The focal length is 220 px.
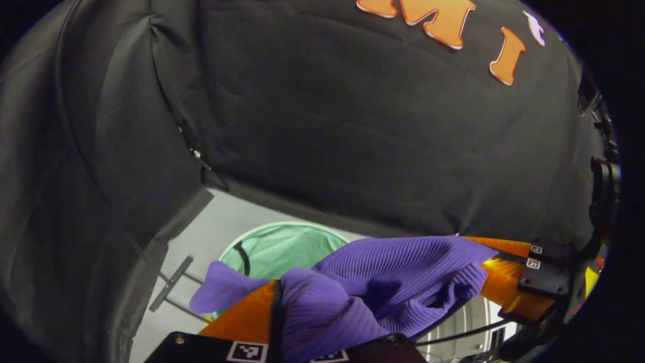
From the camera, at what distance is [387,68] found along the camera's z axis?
563 mm

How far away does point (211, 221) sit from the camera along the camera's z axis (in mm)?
771

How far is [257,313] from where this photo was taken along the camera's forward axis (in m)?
0.101

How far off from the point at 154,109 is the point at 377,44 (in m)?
0.748

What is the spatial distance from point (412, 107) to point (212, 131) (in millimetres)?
720

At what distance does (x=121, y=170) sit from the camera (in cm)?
46.1

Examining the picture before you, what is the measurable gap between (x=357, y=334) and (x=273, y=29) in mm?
735

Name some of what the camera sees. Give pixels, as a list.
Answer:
- purple ribbed garment (393, 272)
- green round laundry hamper (280, 248)

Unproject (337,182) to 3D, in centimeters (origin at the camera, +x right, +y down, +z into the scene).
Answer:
(5.8, 0.3, 84.5)

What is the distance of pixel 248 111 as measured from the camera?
0.688 m

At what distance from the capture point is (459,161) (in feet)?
2.346

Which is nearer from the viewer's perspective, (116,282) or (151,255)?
(116,282)

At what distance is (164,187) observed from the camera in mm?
648

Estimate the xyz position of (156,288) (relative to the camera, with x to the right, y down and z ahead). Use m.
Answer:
(-0.577, 0.442, 0.532)

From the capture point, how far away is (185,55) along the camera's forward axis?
0.540 m

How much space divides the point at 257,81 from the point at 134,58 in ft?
1.451

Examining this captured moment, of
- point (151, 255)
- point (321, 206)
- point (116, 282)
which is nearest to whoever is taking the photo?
point (116, 282)

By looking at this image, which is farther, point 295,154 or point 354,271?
point 295,154
